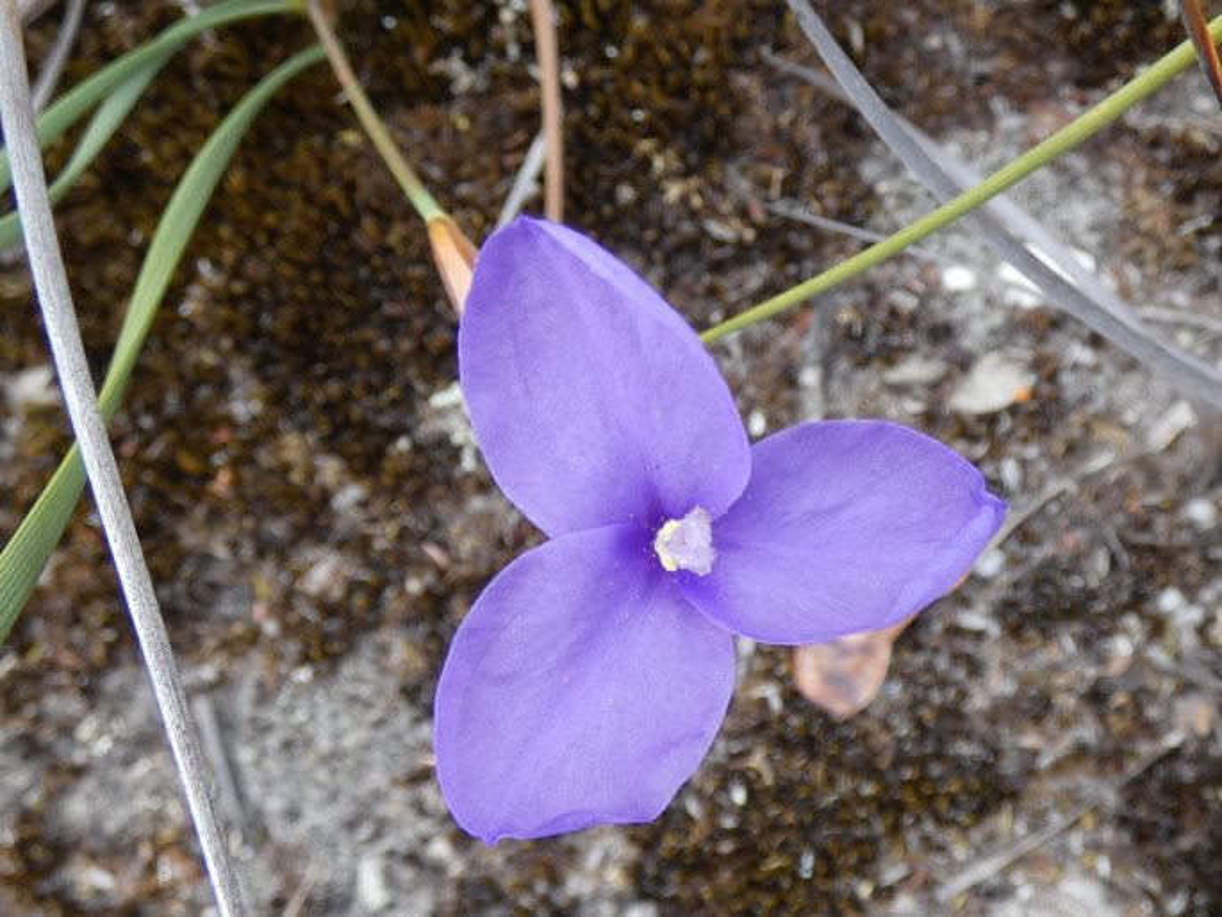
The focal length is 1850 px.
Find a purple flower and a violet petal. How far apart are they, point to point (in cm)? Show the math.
Purple flower: pixel (655, 541), depth ≈ 14.2 cm
Violet petal: pixel (844, 532), depth ≈ 13.6 cm
Offset across the image ≈ 1.4 cm
Depth offset = 14.2 - 13.6 = 0.6 cm
Total distance = √(offset across the image² + depth offset²) = √(1.4² + 0.6²) = 1.5 cm
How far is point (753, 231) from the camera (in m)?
0.187
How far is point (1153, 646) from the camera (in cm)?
19.0
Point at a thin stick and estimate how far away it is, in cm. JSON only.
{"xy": [1051, 830], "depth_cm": 19.2}
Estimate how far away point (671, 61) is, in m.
0.185
